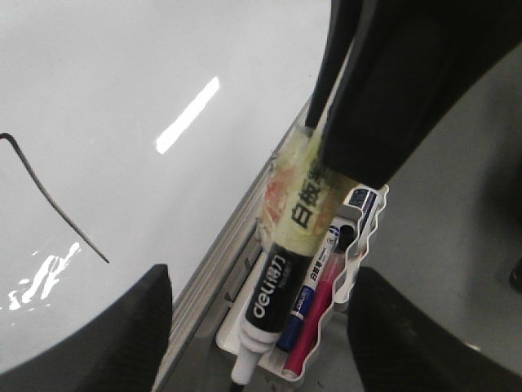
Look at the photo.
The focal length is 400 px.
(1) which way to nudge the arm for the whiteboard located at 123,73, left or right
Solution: Looks like left.
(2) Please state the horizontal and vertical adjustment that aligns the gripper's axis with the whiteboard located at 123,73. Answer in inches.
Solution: The gripper should go 3.2 in to the left and 1.8 in up.
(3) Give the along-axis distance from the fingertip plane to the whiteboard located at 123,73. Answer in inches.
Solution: Close to 6.2 in.
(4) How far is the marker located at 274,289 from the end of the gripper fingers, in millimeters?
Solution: approx 19 mm
